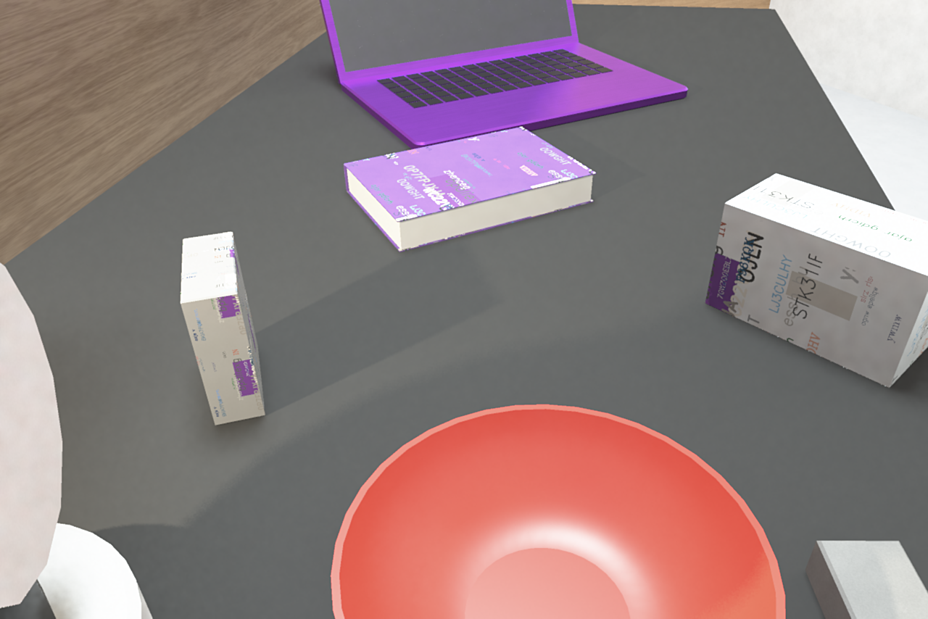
Along the camera's viewing axis, the laptop at (478, 67) is 0.917 meters out.
The z-distance from the camera to the box at (221, 327) is 0.379 meters.
The range from the camera to the book at (465, 186) is 0.601 meters.
Along the camera's viewing axis, the spot at (485, 131) is 0.744 meters out.
The Euclidean distance from the spot at (921, 155) to the box at (221, 327) measures 2.991 meters.
The depth of the spot at (831, 349) is 0.445 meters.
Measured in 3D, the distance from the laptop at (478, 67) to the spot at (37, 609) is 0.789 meters.
